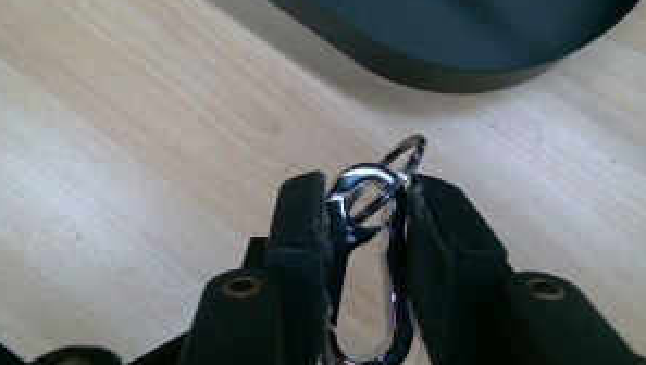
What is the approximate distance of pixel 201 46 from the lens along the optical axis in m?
0.200

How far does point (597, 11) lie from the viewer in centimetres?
20.0

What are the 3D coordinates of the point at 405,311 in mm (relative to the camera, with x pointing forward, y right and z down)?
(96, 17, 27)

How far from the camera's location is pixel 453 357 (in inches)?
3.14

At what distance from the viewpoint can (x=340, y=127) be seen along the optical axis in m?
0.197

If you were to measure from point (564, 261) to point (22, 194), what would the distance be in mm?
225

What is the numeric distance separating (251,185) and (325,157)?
0.033m

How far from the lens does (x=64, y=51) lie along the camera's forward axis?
0.199m

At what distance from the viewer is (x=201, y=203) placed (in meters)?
0.194

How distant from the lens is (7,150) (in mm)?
195

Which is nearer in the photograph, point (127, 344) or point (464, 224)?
point (464, 224)

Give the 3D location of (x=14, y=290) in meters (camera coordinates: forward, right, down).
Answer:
(0.189, -0.125, 0.044)

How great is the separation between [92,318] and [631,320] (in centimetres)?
22.1

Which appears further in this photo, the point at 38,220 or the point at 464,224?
the point at 38,220

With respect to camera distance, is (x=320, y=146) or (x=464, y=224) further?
(x=320, y=146)

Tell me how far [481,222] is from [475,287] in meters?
0.013

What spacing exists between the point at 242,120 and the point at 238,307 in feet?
0.448

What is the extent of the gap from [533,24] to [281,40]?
0.106 metres

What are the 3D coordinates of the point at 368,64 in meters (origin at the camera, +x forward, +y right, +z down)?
(0.193, 0.018, -0.048)

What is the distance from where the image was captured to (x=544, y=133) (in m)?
0.197

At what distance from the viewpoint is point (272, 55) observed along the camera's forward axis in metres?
0.200
